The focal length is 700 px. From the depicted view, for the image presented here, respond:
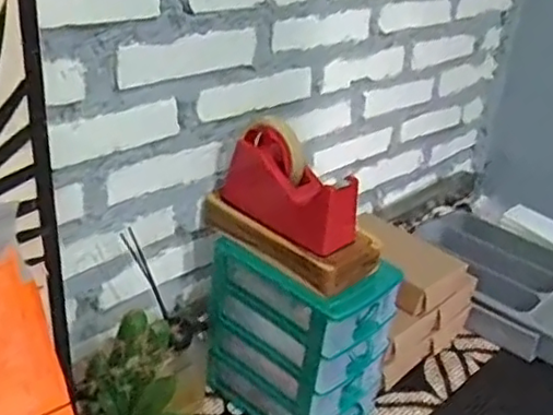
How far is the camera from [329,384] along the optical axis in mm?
768

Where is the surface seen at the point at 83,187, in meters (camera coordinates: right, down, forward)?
(-0.192, -0.020, 0.703)

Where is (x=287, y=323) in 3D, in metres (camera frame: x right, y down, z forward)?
(0.013, 0.126, 0.763)

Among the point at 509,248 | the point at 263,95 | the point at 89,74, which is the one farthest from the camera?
the point at 509,248

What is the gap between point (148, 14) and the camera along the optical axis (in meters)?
0.675

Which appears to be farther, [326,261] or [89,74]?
[326,261]

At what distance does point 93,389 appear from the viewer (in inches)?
28.38

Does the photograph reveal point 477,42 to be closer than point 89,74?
No

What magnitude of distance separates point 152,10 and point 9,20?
0.515 ft

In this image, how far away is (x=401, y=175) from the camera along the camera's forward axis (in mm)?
1147

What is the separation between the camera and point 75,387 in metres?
0.719

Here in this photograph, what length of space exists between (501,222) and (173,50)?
72.7cm

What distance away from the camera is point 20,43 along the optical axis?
569 mm

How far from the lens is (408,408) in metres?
0.890

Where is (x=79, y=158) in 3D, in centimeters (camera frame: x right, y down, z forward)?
(-18.9, -4.7, 67.6)

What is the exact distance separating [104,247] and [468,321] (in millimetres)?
567

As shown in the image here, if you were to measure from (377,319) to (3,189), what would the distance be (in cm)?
41.7

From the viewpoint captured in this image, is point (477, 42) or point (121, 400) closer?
point (121, 400)

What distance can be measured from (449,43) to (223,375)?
62.6 cm

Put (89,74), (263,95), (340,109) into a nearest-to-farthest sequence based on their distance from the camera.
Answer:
(89,74)
(263,95)
(340,109)

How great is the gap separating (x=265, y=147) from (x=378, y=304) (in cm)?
21.6

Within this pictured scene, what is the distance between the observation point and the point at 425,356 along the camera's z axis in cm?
95.9

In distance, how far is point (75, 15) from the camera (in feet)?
2.031
